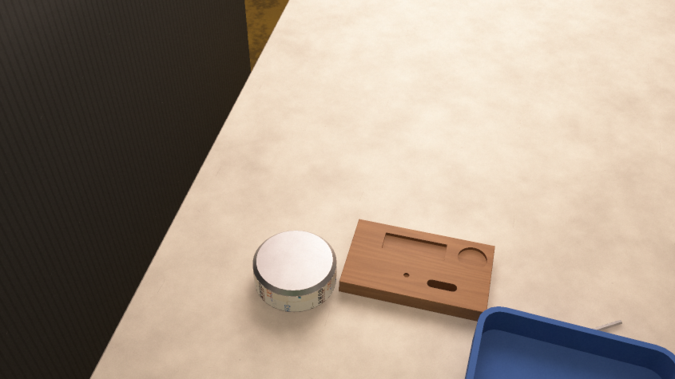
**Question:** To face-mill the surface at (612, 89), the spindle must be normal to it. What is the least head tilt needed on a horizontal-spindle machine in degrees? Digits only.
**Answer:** 90

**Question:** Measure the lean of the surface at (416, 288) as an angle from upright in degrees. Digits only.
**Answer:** 90

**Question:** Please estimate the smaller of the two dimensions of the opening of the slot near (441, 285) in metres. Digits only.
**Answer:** 0.010

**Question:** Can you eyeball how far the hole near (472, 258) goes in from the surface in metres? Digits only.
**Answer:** 0.004

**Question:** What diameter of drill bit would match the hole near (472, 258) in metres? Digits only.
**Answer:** 0.031

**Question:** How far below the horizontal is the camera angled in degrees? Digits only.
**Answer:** 45

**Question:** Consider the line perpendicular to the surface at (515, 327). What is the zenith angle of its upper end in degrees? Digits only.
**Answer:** 90

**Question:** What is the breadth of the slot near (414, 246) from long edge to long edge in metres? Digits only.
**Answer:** 0.023

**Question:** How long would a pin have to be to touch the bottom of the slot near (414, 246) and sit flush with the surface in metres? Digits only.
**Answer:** 0.004

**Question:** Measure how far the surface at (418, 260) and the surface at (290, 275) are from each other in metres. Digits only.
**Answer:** 0.137

